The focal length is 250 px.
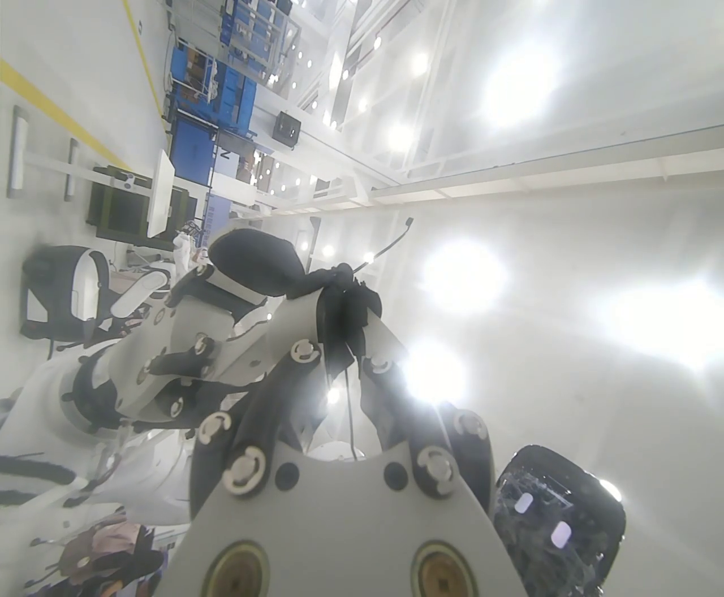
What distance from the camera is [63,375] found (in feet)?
0.54

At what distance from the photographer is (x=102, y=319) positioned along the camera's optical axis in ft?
6.70

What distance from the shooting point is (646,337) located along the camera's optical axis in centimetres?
255.3

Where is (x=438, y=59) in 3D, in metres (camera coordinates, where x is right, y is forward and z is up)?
(1.529, 4.272, 4.019)

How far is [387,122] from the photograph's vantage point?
536.5 cm

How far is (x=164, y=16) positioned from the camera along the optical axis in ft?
12.08

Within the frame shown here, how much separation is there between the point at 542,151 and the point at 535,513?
14.064ft

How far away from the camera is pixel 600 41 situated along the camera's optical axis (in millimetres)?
2933

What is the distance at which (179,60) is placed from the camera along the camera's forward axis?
437.4 centimetres

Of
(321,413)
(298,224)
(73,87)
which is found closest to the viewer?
(321,413)

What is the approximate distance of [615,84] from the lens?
282.5 cm

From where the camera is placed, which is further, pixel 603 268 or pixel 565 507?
pixel 603 268

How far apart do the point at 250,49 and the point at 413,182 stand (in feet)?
12.08

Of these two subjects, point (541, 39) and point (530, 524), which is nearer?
point (530, 524)

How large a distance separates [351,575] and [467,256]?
4.44m

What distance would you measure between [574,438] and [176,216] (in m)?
5.05

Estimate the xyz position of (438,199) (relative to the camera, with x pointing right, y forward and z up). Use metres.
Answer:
(1.619, 4.519, 1.732)
